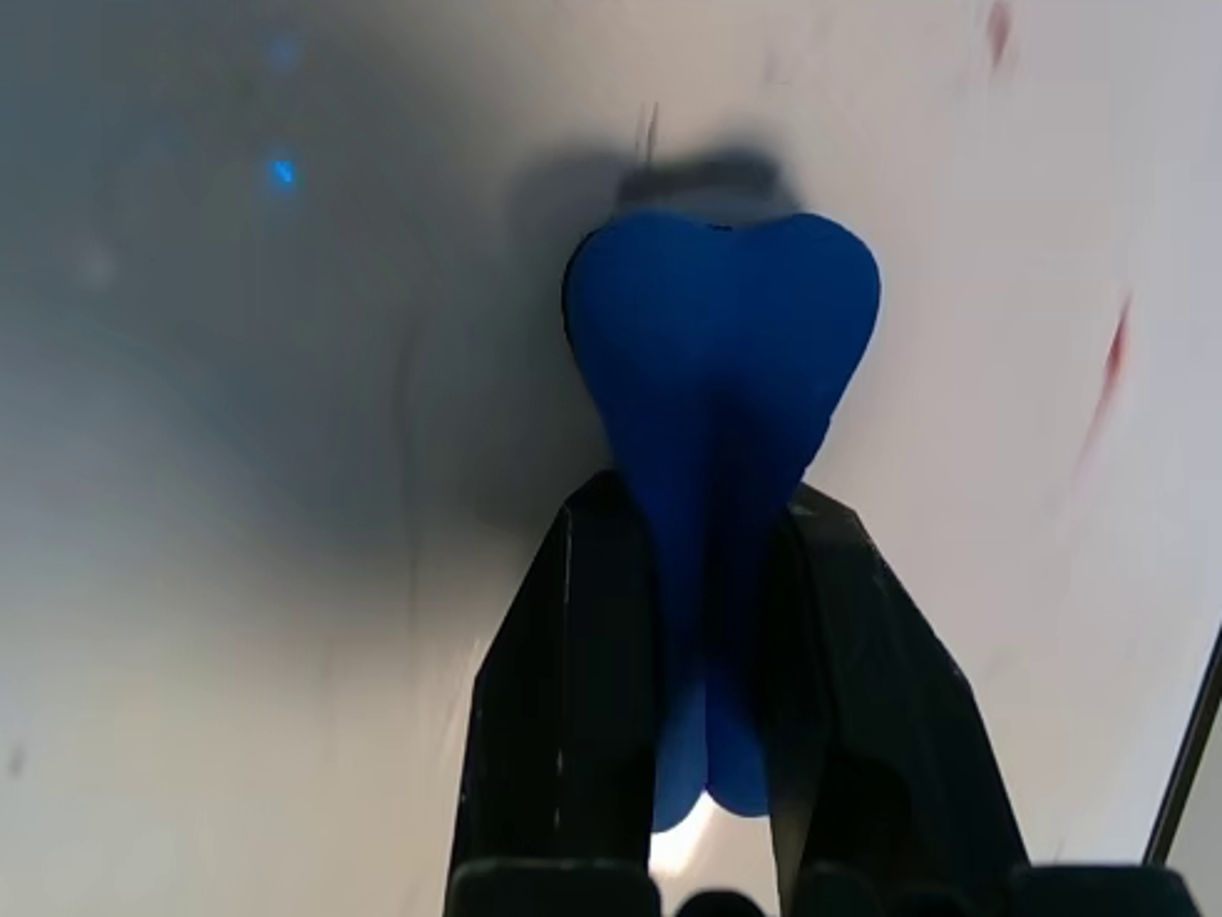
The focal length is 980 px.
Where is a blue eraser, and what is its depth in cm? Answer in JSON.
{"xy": [721, 341], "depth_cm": 10.1}
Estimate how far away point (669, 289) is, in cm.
10.0
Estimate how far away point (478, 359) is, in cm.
10.9
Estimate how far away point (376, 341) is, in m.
0.106
